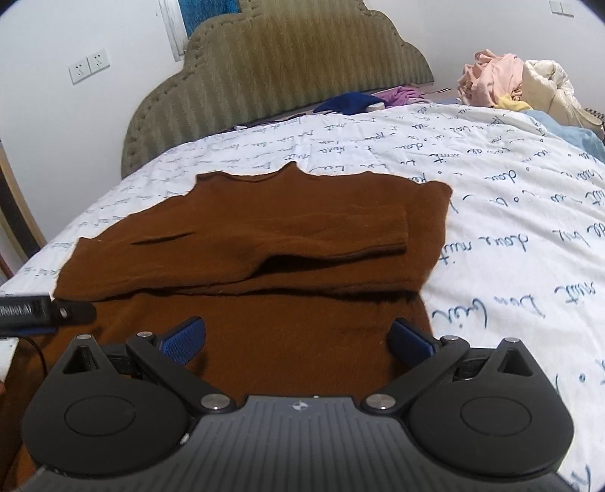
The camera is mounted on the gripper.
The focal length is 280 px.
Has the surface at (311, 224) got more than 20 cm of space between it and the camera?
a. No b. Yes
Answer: b
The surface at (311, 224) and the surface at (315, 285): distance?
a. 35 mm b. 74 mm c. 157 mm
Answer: b
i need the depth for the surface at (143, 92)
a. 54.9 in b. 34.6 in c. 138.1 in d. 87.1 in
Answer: b
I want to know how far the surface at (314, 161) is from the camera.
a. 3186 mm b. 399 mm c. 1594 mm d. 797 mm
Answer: b
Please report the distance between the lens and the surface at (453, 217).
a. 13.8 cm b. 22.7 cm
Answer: b
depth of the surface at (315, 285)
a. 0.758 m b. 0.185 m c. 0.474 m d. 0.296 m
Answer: b
